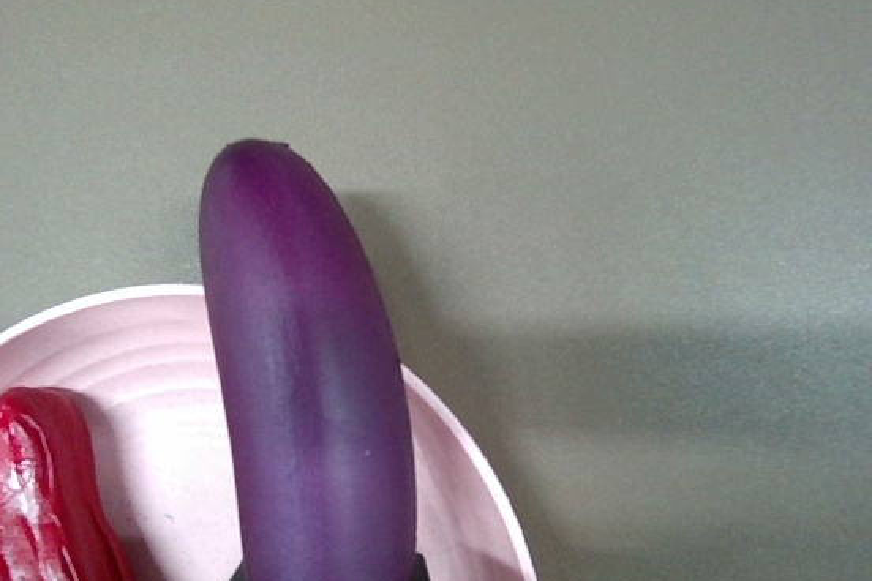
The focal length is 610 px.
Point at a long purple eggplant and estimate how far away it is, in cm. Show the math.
Position in the image: (300, 327)
Edges: (223, 393), (398, 367)
Span in pixels = √((398 - 223)² + (393 - 367)²) = 177 px
True span ≈ 3.3 cm
Depth = focal length · true span / span in pixels = 610 · 3.3 / 177 = 11.4 cm
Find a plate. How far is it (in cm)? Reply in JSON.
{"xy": [133, 346], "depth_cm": 17.5}
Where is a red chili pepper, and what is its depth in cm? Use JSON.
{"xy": [56, 572], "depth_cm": 15.6}
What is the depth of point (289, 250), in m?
0.106
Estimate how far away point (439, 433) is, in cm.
15.4
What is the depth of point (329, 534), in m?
0.107
